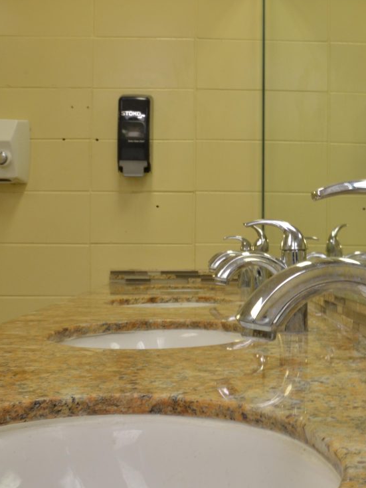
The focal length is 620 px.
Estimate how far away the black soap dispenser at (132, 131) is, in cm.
229.9
